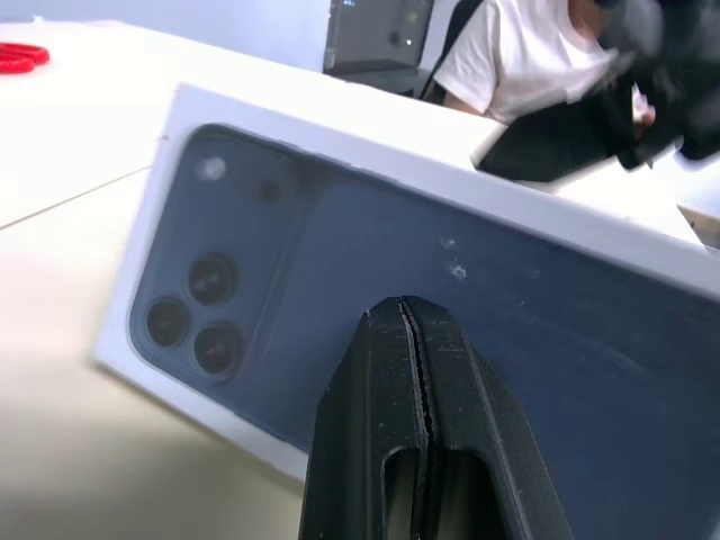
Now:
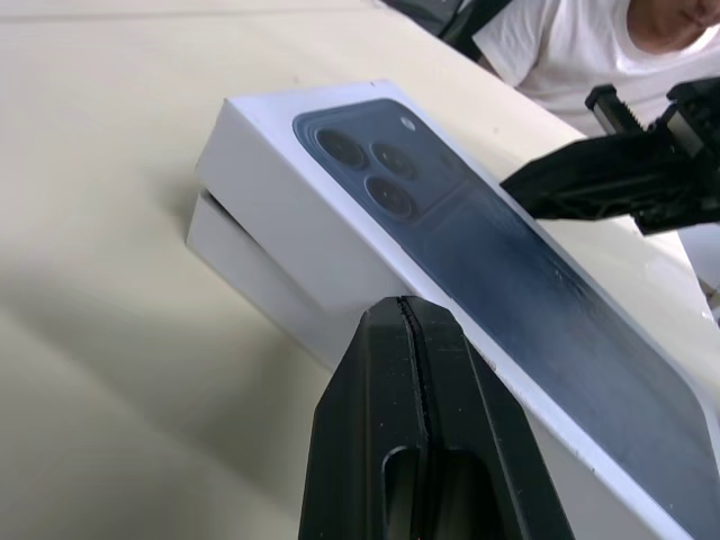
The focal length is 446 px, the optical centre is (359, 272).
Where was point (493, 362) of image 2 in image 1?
hidden
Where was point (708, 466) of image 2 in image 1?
out of view
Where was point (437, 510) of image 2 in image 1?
on the gripper
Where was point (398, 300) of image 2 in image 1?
on the gripper
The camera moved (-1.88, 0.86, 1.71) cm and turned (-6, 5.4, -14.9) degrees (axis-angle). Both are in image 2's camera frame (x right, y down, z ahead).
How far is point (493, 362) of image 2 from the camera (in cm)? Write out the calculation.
Match in image 1: hidden, so can't triangulate
Depth: about 9.8 cm
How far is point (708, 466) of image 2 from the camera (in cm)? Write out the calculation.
Match in image 1: out of view, so can't triangulate
Depth: about 12.5 cm
